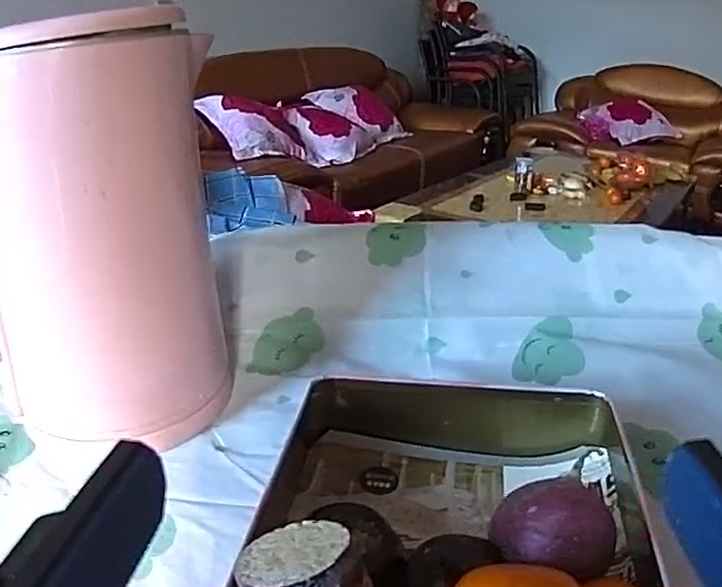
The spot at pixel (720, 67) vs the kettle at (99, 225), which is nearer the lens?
Looks like the kettle at (99, 225).
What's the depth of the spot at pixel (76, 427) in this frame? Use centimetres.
Estimated at 31.3 cm.
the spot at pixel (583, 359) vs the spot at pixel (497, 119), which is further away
The spot at pixel (497, 119) is further.
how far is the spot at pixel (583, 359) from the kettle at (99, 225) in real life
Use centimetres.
Around 30.6 cm.
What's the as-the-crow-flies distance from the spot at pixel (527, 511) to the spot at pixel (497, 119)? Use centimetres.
That's roughly 364.6 cm.
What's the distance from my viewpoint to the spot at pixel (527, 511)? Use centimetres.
I'd say 22.1 cm.
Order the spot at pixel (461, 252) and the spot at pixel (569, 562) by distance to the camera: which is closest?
It looks like the spot at pixel (569, 562) is nearer.
